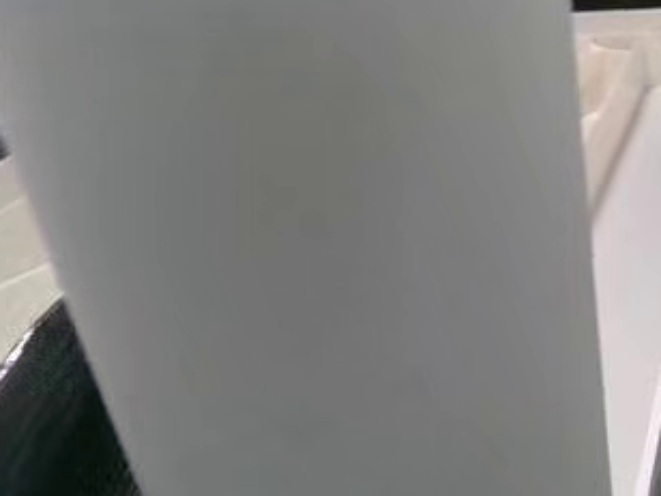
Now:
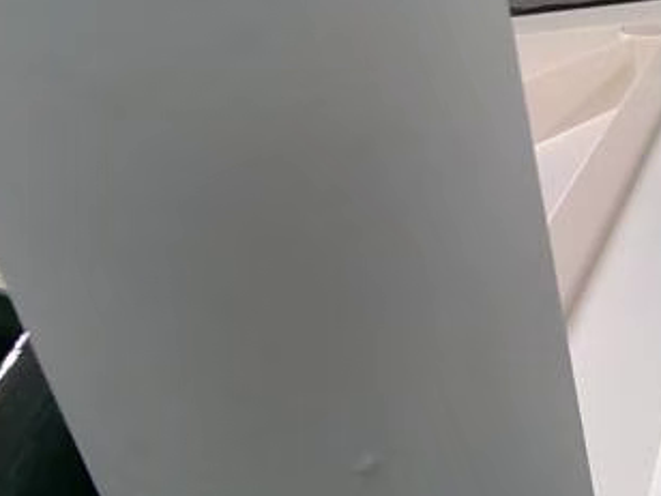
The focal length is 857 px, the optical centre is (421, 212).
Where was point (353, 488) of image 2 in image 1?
out of view
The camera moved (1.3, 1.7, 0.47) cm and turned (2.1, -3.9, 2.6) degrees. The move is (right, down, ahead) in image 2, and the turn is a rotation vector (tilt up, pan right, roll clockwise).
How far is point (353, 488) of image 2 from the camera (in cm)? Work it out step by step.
Same point in image 1: out of view, so can't triangulate
Estimated depth: about 5.8 cm
